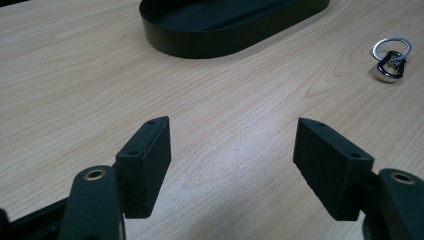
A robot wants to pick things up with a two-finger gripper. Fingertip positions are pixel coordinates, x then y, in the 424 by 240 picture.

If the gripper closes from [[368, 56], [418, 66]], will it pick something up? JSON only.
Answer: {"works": true}

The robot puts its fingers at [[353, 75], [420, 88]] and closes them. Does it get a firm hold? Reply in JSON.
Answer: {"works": false, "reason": "slips"}

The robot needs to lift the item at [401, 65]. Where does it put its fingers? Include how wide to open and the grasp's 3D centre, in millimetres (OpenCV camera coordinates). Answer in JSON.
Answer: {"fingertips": [[366, 56], [420, 65]], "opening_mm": 46, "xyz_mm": [178, -59, 213]}

